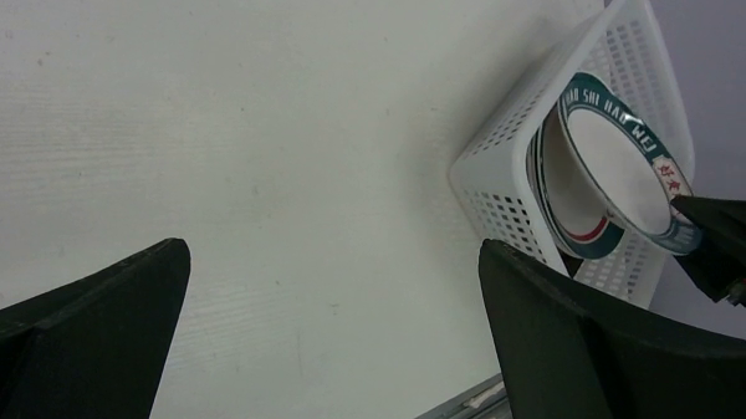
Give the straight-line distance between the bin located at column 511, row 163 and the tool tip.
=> About 249 millimeters.
